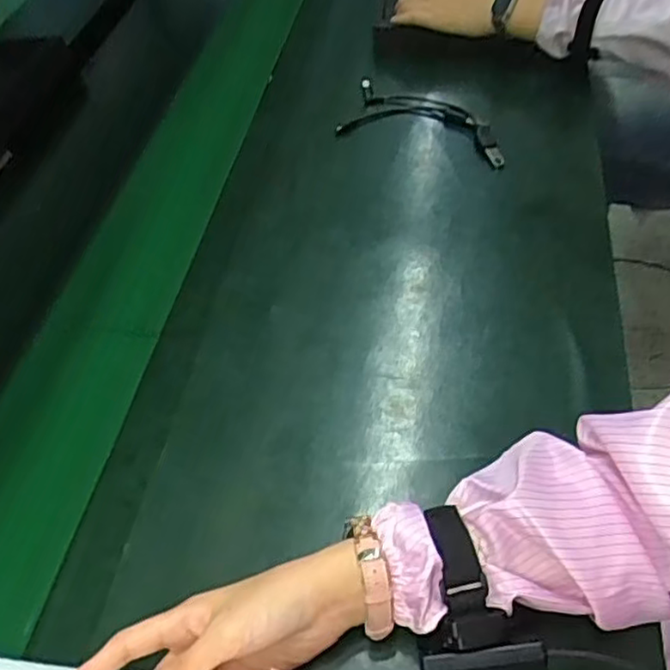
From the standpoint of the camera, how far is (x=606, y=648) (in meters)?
0.40

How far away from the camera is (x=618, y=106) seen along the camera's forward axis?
863 millimetres

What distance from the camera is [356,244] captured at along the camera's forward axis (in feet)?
2.07

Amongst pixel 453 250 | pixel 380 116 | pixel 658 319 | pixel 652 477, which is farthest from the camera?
pixel 658 319

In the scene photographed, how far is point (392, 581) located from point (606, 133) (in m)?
0.74

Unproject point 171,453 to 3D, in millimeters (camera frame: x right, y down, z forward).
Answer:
(-123, 90, 501)

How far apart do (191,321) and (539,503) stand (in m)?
0.34

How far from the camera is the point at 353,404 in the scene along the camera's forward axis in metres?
0.53

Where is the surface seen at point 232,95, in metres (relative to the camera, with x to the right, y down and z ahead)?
(-0.156, -0.363, 1.008)

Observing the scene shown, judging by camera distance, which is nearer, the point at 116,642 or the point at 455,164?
the point at 116,642

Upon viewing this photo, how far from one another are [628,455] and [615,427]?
22 mm

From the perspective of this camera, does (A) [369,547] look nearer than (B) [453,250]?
Yes

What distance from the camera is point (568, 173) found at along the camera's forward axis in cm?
85.3

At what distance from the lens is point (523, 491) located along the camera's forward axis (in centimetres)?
38.0

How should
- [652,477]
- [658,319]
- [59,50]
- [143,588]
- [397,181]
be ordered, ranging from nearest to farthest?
[652,477], [143,588], [397,181], [59,50], [658,319]

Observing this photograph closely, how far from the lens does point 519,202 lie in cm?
67.1

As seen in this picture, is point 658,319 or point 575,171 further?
point 658,319

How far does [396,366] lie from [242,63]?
614mm

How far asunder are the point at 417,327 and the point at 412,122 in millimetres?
309

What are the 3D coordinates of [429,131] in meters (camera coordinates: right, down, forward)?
(0.107, -0.228, 0.747)

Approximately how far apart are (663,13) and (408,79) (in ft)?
0.91

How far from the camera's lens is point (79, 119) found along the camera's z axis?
104.9cm

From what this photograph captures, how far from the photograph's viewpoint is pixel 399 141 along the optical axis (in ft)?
2.44
